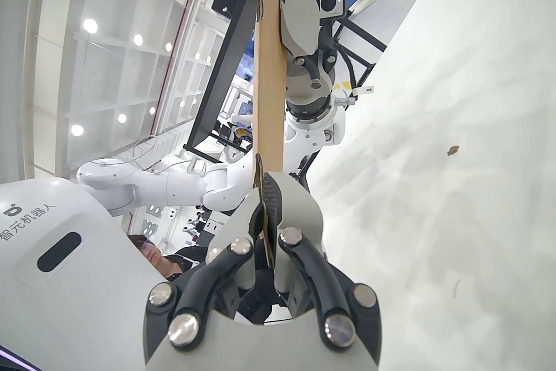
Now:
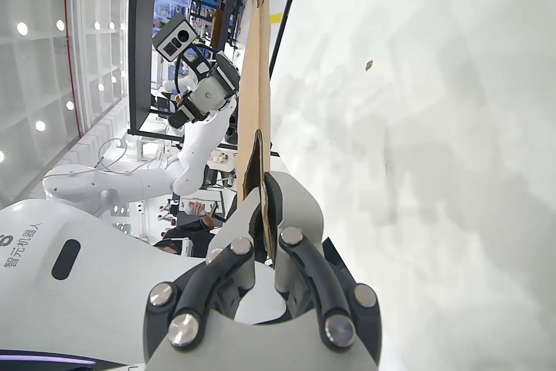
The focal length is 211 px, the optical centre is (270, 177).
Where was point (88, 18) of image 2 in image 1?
[192, 48]
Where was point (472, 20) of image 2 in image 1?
out of view
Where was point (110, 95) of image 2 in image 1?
[187, 113]
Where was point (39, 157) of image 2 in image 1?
[110, 144]
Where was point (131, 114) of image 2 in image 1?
[192, 131]
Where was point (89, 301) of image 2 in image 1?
[58, 308]
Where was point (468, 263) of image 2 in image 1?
out of view
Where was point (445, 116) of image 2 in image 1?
out of view
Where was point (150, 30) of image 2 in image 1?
[234, 66]
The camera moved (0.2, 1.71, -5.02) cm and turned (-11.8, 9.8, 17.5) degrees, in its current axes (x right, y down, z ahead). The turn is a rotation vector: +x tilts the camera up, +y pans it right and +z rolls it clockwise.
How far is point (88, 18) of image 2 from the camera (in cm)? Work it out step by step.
Match in image 1: (192, 48)
Lens distortion: too large to triangulate
Depth by eye ≈ 384.5 cm
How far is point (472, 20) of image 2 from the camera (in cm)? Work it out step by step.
Match in image 1: out of view, so can't triangulate
Depth by eye ≈ 17.4 cm
